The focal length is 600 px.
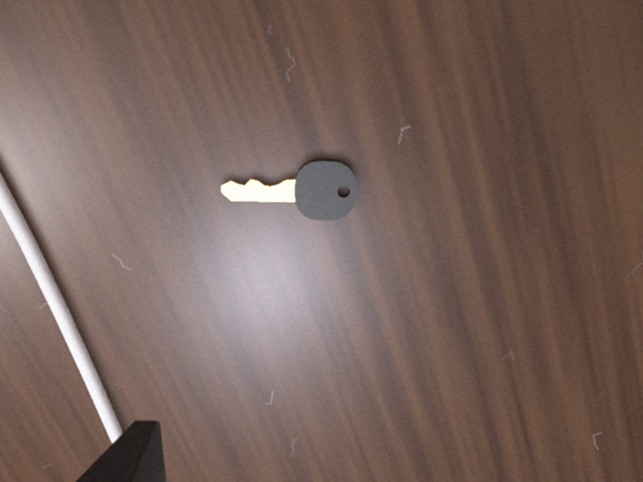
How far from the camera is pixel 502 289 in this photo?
21.0cm

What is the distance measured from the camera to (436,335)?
21.6 cm

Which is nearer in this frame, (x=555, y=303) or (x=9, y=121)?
(x=9, y=121)

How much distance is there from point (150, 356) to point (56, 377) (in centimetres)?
3.5

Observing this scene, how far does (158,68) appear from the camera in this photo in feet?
0.589

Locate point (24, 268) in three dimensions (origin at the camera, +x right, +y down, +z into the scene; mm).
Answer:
(-100, 9, 202)

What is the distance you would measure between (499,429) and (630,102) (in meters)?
0.128

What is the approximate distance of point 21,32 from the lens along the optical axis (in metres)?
0.175

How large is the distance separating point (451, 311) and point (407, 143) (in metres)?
0.064

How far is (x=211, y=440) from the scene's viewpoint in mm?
230

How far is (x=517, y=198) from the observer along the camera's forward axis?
0.649ft

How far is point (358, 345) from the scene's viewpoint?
21.6 centimetres

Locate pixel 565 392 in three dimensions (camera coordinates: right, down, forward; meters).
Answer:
(0.092, 0.057, 0.226)

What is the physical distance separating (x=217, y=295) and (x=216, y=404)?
0.045m

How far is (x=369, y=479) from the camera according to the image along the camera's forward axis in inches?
9.41
